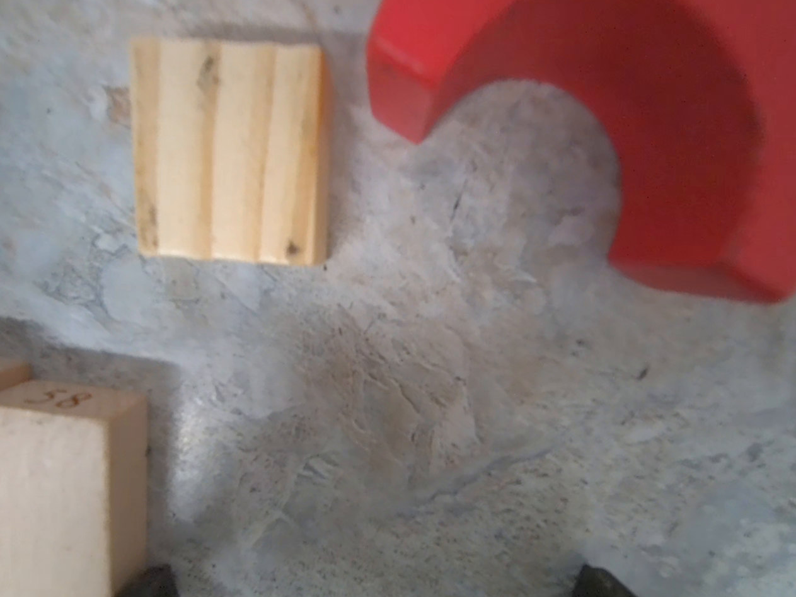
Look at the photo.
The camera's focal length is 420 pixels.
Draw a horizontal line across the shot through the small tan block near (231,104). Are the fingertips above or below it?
below
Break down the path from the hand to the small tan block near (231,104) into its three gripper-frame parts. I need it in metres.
left by 0.020 m; up by 0.090 m; forward by 0.012 m
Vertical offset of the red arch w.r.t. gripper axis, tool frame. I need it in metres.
up by 0.091 m
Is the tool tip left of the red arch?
yes
